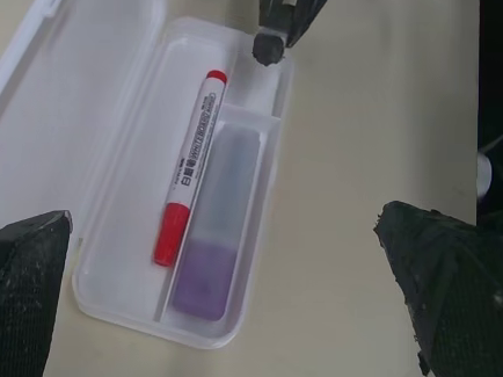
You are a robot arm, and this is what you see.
Prompt: Does the lilac marker at column 206, row 263 measure less than 6 cm from side to side?
A) No
B) Yes
Response: B) Yes

Prompt: Compute the depth of the red marker at column 196, row 144 in camera coordinates.
A) 12.0 cm
B) 25.8 cm
Response: B) 25.8 cm

